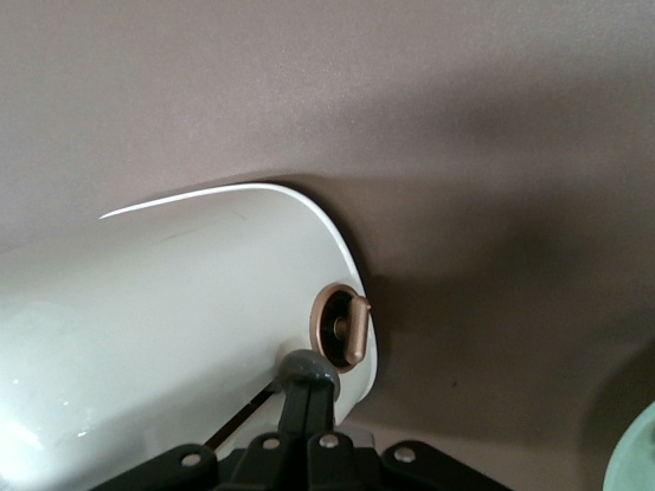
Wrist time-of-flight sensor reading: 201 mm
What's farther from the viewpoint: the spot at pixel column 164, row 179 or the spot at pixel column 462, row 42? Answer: spot at pixel column 164, row 179
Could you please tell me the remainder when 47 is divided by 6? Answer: The remainder is 5.
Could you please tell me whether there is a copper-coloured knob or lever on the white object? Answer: Yes, there is.
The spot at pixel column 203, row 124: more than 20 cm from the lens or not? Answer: Yes
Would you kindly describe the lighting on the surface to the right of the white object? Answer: Dim, with soft dark shadows.
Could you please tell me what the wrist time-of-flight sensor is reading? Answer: The wrist time-of-flight sensor is reading 201 mm.
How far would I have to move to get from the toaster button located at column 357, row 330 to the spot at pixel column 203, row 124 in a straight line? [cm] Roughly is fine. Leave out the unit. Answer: 15
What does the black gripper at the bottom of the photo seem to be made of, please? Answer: Mostly plastic, with metal screws.
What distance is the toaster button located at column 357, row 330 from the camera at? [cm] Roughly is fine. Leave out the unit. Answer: 20
